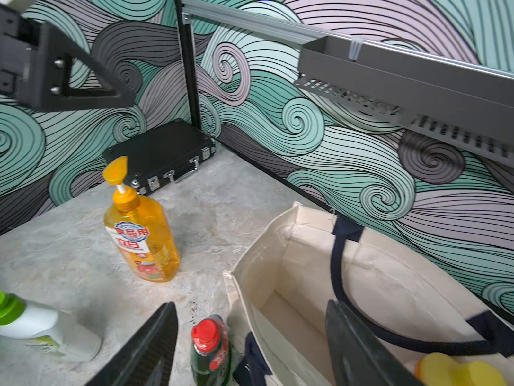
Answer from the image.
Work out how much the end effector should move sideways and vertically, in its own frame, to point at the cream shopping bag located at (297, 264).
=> It's 8.4 cm to the right and 18.2 cm down in the gripper's frame.
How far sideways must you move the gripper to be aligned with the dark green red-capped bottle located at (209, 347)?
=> Estimate: 4.4 cm to the left.
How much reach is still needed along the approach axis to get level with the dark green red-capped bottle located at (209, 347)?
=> Around 8.0 cm forward.
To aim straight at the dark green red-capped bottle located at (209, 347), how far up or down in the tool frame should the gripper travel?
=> Jog 16.6 cm down.
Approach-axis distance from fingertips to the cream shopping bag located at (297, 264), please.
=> Approx. 21.7 cm.
